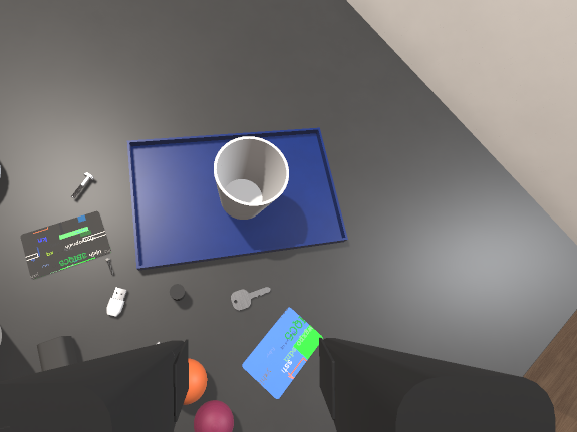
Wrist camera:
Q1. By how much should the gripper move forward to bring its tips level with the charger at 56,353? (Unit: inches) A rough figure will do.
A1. Estimated 9 in.

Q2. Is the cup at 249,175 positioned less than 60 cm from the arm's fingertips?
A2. Yes.

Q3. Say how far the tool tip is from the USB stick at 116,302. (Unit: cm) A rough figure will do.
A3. Around 31 cm to the USB stick at 116,302.

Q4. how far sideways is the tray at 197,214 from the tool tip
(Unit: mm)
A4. 68 mm to the left.

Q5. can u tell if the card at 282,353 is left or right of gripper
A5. Right, as far as I can tell.

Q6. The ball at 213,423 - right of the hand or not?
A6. No.

